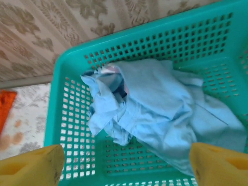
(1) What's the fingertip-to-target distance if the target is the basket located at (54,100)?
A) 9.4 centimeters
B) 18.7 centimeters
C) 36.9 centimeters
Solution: B
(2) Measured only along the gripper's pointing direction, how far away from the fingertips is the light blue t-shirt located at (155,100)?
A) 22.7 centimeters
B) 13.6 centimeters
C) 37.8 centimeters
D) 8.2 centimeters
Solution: B
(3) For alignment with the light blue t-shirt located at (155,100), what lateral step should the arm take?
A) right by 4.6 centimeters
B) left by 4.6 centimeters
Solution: A
